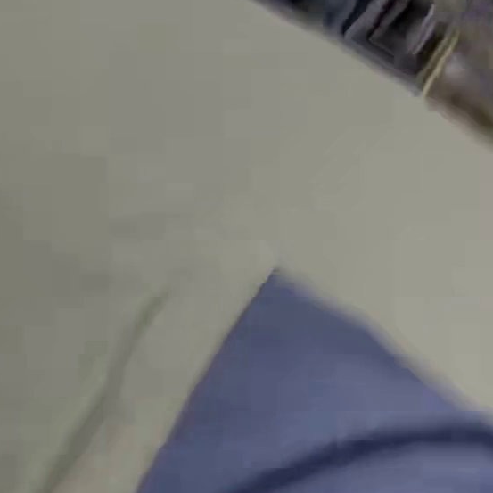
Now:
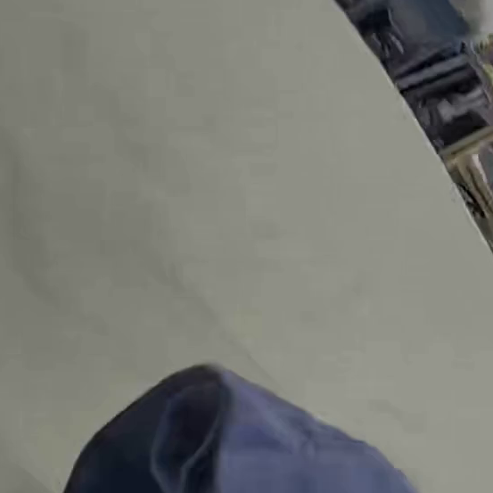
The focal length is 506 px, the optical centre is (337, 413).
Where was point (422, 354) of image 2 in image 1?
[371, 228]
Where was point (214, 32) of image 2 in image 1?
[49, 49]
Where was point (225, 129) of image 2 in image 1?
[65, 112]
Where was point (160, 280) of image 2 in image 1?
out of view
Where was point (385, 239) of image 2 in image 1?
[299, 142]
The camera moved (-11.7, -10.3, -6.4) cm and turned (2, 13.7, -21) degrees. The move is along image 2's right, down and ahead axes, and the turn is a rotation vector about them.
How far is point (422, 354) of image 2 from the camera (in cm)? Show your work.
In image 1: (371, 228)
Lens distortion: too large to triangulate
Depth ≈ 57.4 cm
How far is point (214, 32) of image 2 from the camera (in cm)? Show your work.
In image 1: (49, 49)
Lens distortion: too large to triangulate
Depth ≈ 42.0 cm
